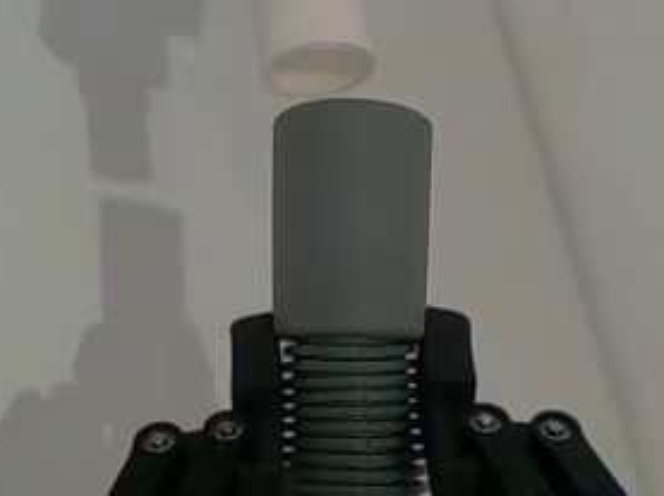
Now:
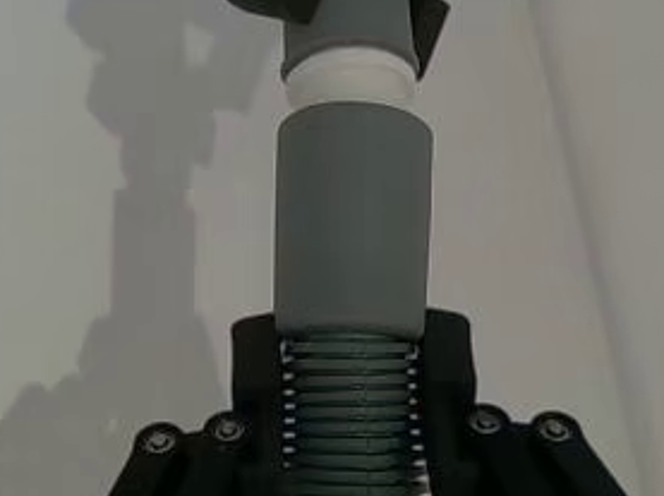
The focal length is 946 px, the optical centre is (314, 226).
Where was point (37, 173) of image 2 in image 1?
[18, 183]
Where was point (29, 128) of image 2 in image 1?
[8, 138]
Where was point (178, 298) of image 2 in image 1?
[167, 300]
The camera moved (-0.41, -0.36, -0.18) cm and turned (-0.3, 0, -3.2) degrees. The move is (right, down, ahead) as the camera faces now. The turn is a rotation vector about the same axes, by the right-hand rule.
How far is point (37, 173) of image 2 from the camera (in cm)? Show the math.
Match in image 1: (18, 183)
Lens distortion: small
Corrected for the turn = (18, 183) rotated by (0.3, 0, 3.2) degrees = (21, 162)
Disparity in x = 21 − 37 = -16 px
Pixels from centre = 21 − 314 = -293 px
Depth = (focal length × move right − pixels from centre × move ahead) ÷ disparity = (946 × (-0.41) − (-293) × (-0.18)) ÷ (-16) = (-387.86 − 52.74) ÷ (-16) = -440.6 ÷ (-16) = 27.5 cm
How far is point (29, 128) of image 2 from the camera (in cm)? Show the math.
Match in image 1: (8, 138)
Lens distortion: small
Corrected for the turn = (8, 138) rotated by (0.3, 0, 3.2) degrees = (13, 116)
Disparity in x = 13 − 29 = -16 px
Pixels from centre = 13 − 314 = -301 px
Depth = (focal length × move right − pixels from centre × move ahead) ÷ disparity = (946 × (-0.41) − (-301) × (-0.18)) ÷ (-16) = (-387.86 − 54.18) ÷ (-16) = -442.04 ÷ (-16) = 27.6 cm
